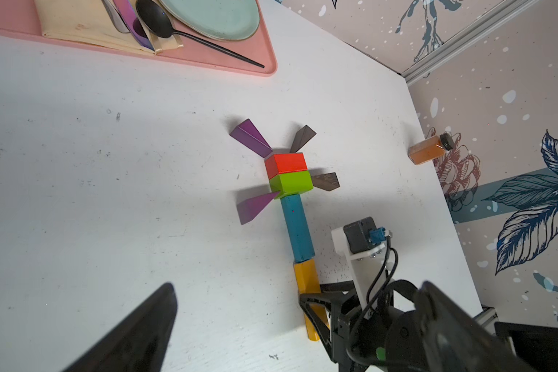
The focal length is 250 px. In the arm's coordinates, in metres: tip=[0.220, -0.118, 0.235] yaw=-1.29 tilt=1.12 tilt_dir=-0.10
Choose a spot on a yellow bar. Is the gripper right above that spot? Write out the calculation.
Yellow bar: pixel (305, 278)
Going straight down, the gripper lands at: (163, 299)
Offset right in the picture ≈ 0.175 m
Offset up in the picture ≈ 0.026 m
Picture right, in the arm's axes = (cos(yaw), sin(yaw)) = (cos(-1.29), sin(-1.29)) = (0.277, -0.961)
Picture up, in the arm's axes = (-sin(yaw), cos(yaw)) = (0.961, 0.277)
Move = offset right · picture right + offset up · picture up = 0.175 · (0.277, -0.961) + 0.026 · (0.961, 0.277) = (0.073, -0.161) m
Goal = tip + move = (0.220, -0.118) + (0.073, -0.161) = (0.293, -0.279) m
Distance to move = √(0.073² + (-0.161)²) = 0.177 m
Lined up (within 0.02 m)? 0.177 ≥ 0.02, so no
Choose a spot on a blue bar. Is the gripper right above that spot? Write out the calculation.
Blue bar: pixel (297, 229)
Going straight down, the gripper lands at: (163, 299)
Offset right in the picture ≈ 0.160 m
Offset up in the picture ≈ 0.087 m
Picture right, in the arm's axes = (cos(yaw), sin(yaw)) = (cos(-1.29), sin(-1.29)) = (0.277, -0.961)
Picture up, in the arm's axes = (-sin(yaw), cos(yaw)) = (0.961, 0.277)
Move = offset right · picture right + offset up · picture up = 0.160 · (0.277, -0.961) + 0.087 · (0.961, 0.277) = (0.128, -0.130) m
Goal = tip + move = (0.220, -0.118) + (0.128, -0.130) = (0.348, -0.248) m
Distance to move = √(0.128² + (-0.130)²) = 0.182 m
Lined up (within 0.02 m)? 0.182 ≥ 0.02, so no
